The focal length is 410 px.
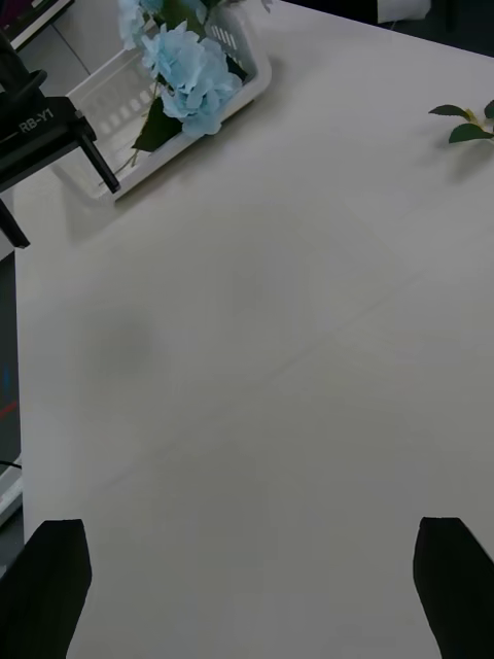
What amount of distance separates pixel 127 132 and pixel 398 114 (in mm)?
542

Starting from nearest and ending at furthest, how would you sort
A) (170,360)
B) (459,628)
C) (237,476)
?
(459,628), (237,476), (170,360)

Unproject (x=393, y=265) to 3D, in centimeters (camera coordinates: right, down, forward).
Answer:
(14.5, -6.3, 38.4)

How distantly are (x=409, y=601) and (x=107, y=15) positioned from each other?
2559 millimetres

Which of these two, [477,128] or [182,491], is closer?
[182,491]

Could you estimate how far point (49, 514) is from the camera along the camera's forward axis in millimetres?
414

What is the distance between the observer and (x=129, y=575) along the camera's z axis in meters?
0.343

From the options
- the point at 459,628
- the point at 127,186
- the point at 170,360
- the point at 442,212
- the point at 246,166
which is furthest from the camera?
the point at 127,186

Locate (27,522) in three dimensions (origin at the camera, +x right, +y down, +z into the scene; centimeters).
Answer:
(-22.6, 20.2, 42.1)

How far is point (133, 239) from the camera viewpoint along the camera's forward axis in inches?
23.96

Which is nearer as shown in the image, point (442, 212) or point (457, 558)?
point (457, 558)

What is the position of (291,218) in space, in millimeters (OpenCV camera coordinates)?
(59, -133, 479)

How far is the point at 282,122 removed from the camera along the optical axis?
0.594 meters

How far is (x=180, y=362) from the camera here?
440 millimetres

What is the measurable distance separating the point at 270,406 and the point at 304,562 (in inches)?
4.99

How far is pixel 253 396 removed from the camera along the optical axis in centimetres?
37.7

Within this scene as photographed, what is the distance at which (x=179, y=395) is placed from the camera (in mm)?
417

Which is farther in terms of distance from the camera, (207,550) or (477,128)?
(477,128)

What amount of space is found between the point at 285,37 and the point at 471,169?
0.525 metres

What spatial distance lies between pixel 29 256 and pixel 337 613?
0.729 metres

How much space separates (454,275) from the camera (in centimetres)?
35.1

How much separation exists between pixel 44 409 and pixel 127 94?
641 mm

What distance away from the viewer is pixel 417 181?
42.3 cm
